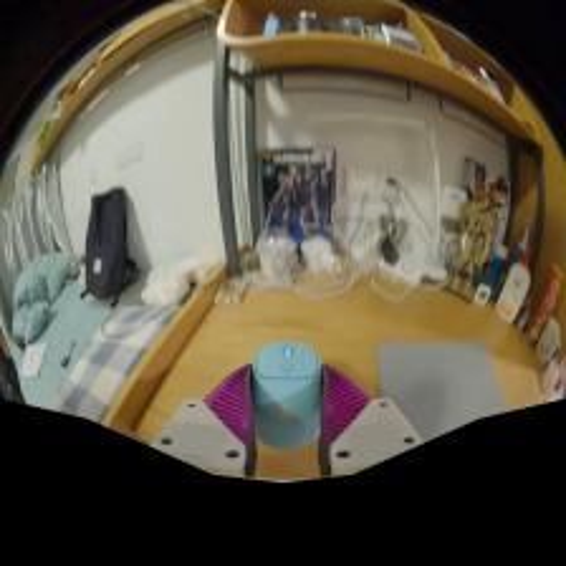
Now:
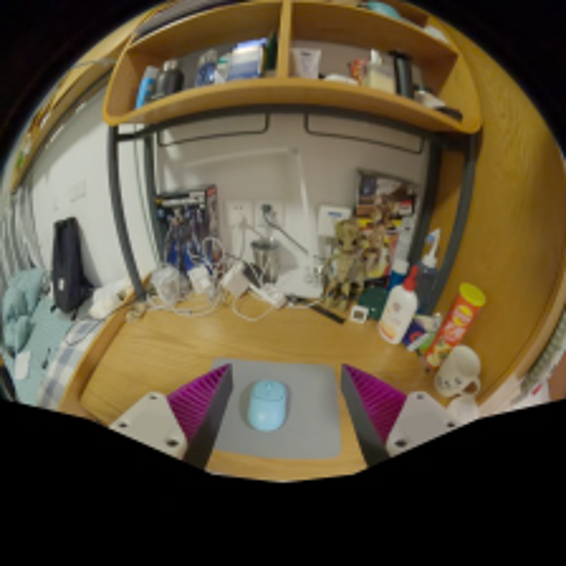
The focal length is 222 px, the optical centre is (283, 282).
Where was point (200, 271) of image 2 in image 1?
[320, 244]
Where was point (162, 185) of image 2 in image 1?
[264, 143]
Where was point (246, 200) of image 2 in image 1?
[370, 170]
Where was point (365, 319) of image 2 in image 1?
[486, 299]
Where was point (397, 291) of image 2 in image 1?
[517, 268]
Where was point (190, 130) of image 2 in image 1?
[305, 87]
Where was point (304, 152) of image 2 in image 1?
[425, 132]
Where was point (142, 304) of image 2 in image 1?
[240, 282]
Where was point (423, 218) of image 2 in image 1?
[512, 209]
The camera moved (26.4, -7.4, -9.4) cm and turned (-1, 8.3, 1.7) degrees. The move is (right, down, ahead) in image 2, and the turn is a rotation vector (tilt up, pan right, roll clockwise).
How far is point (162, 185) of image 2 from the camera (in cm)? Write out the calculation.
In image 1: (264, 143)
Lens distortion: too large to triangulate
Depth ~ 61.6 cm
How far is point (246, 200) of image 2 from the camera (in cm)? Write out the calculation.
In image 1: (370, 170)
Lens distortion: too large to triangulate
Depth ~ 63.6 cm
